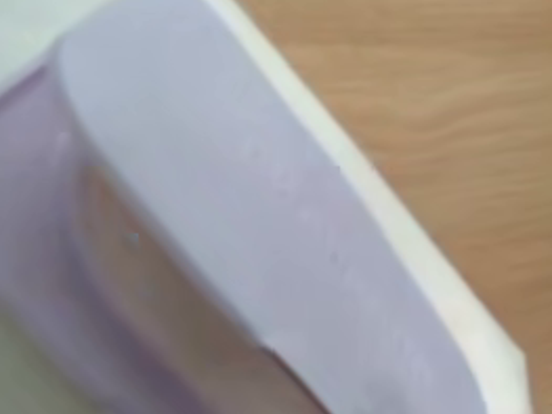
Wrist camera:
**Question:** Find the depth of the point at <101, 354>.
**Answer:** It's 4.7 inches away.

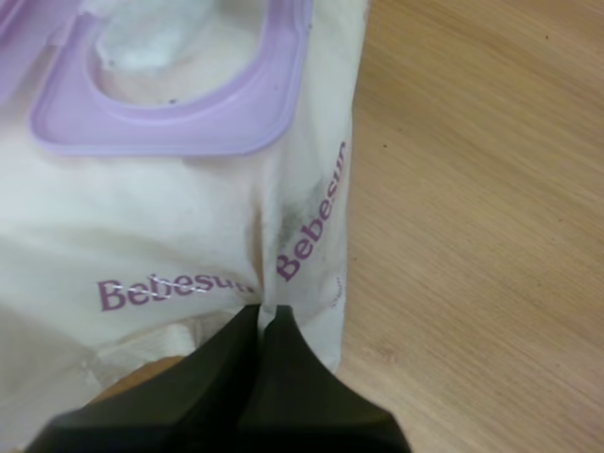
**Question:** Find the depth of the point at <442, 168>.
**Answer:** It's 7.7 inches away.

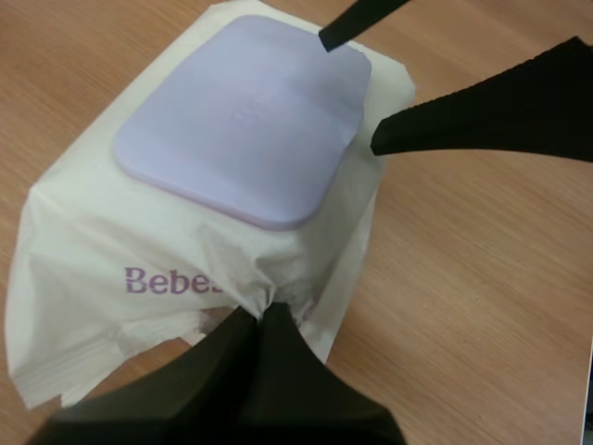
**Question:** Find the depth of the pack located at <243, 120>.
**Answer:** It's 4.9 inches away.

